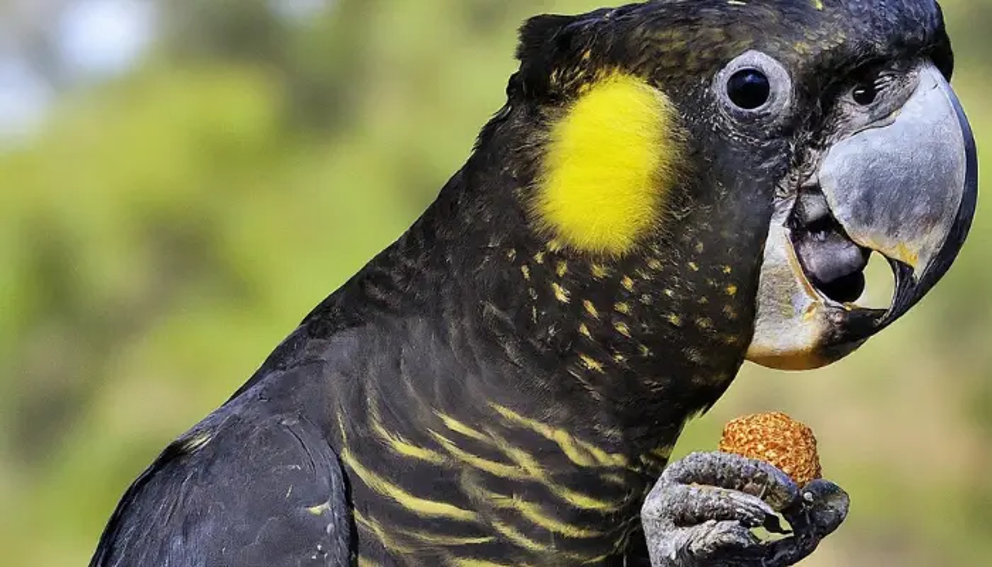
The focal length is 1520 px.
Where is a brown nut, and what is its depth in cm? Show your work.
Position in the image: (774, 444)
Edges: (724, 425), (818, 461)
Apparent size = √((818 − 724)² + (461 − 425)²) = 101 px
Physical size ≈ 2.0 cm
Depth = focal length × physical size ÷ apparent size = 1520 × 2.0 ÷ 101 = 30.1 cm
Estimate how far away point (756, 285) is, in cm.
29.6
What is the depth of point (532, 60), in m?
0.315
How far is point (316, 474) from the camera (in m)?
0.302
